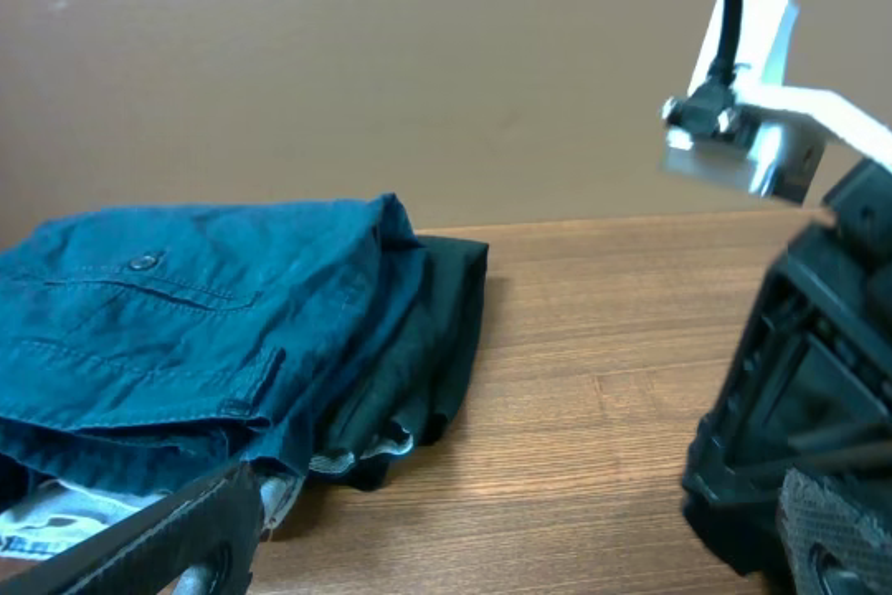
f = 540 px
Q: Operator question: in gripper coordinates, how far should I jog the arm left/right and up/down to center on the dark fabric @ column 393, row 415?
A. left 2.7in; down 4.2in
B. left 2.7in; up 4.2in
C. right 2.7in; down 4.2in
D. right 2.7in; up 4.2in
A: A. left 2.7in; down 4.2in
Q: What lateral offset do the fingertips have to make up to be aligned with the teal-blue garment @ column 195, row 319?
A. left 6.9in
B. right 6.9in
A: A. left 6.9in
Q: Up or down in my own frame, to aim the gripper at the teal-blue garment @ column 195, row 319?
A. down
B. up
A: A. down
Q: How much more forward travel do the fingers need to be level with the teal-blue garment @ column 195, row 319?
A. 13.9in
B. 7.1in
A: B. 7.1in
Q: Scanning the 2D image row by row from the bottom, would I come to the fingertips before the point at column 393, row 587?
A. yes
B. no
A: B. no
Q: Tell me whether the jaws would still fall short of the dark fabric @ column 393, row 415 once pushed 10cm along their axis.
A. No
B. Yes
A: B. Yes
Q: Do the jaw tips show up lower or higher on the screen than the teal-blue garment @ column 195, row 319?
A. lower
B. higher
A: A. lower
